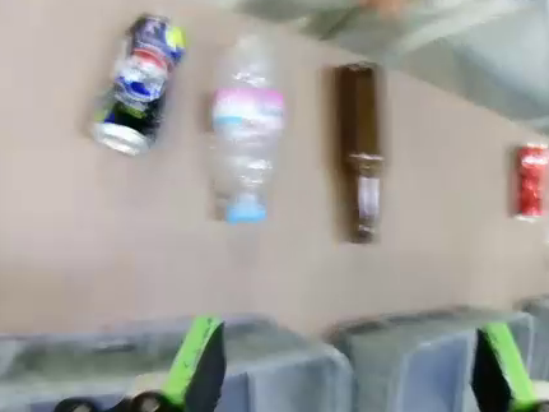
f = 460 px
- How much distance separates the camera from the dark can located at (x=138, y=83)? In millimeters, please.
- Approximately 355 mm
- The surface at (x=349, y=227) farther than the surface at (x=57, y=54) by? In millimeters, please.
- Approximately 153 mm
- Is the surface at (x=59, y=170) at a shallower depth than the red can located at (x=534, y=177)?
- Yes
